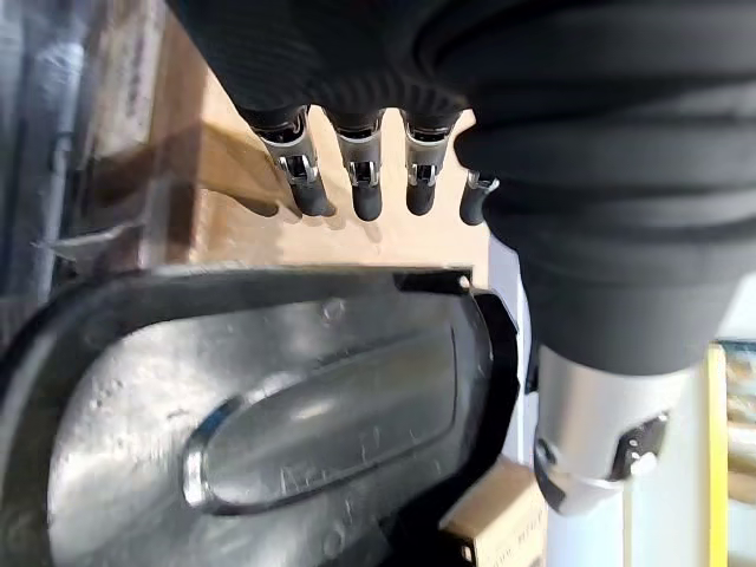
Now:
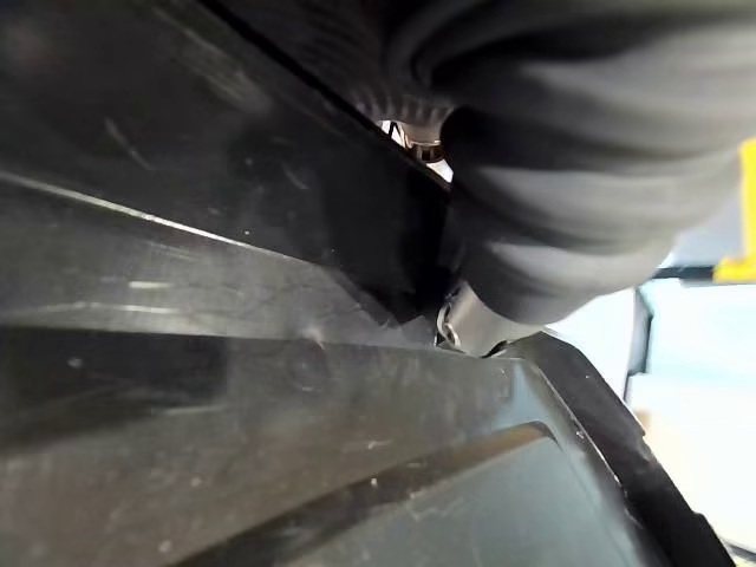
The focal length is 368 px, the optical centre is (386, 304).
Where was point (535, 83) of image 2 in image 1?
on the gripper
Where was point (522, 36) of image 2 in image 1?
on the gripper
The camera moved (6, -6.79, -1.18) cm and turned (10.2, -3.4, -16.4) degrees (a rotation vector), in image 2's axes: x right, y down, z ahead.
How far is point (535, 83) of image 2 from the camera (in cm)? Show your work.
Same point in image 1: it moves with the camera, so can't triangulate
Depth ≈ 7.0 cm
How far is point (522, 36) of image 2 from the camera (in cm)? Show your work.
Same point in image 1: it moves with the camera, so can't triangulate
Depth ≈ 7.0 cm
